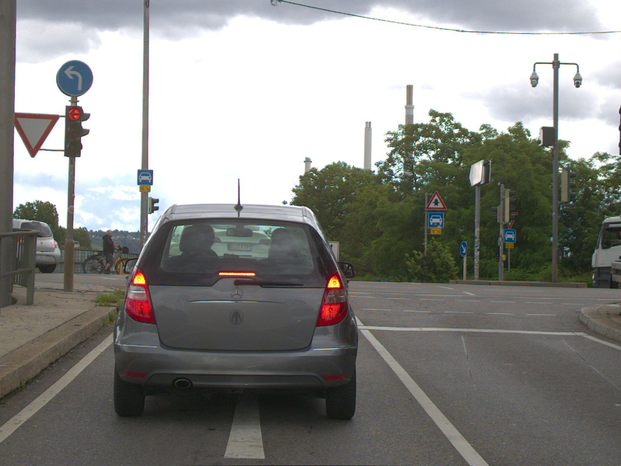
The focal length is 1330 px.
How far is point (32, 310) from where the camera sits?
1722 centimetres

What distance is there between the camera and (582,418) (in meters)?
10.2

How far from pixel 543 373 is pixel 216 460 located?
19.8ft

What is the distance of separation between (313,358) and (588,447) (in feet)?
6.39

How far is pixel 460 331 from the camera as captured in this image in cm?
1830

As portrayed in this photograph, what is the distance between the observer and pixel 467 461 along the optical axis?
8.27m

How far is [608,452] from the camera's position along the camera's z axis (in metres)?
8.82

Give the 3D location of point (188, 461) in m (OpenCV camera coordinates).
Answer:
(-0.74, 1.37, 8.04)

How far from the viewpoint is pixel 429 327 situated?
18912 millimetres

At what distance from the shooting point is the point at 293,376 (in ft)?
29.3

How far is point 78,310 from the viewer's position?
58.1 ft

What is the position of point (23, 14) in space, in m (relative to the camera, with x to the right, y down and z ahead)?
(-4.05, -3.07, 18.67)

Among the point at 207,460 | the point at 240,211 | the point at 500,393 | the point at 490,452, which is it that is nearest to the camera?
the point at 207,460

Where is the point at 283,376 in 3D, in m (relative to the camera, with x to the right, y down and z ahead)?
(-0.18, 0.96, 8.94)

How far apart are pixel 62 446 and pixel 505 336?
1001 centimetres

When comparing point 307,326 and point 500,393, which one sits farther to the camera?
point 500,393

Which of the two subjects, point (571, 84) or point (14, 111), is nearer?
point (14, 111)

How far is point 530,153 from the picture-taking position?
6465 cm

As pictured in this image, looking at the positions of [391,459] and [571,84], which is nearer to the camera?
[391,459]

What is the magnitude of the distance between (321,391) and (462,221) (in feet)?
180

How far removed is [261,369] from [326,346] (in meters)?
0.47

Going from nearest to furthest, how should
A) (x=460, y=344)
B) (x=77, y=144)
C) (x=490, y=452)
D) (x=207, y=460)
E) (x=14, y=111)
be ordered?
1. (x=207, y=460)
2. (x=490, y=452)
3. (x=460, y=344)
4. (x=14, y=111)
5. (x=77, y=144)

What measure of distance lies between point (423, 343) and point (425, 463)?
26.9 feet
